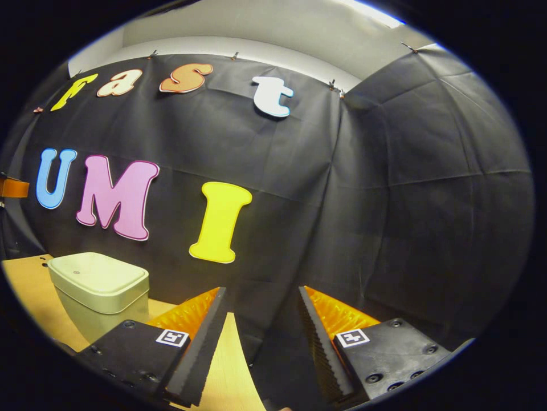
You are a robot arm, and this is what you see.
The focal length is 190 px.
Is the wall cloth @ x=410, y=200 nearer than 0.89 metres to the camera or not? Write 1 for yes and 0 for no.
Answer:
1
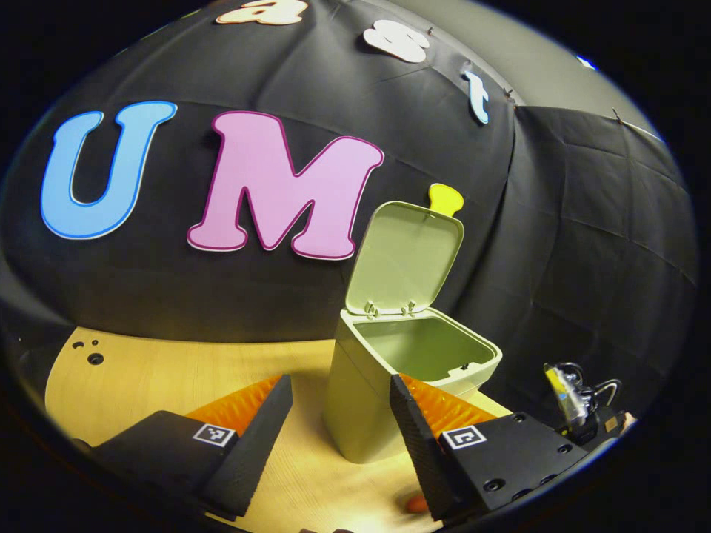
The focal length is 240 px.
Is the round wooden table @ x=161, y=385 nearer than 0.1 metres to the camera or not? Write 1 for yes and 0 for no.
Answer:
0
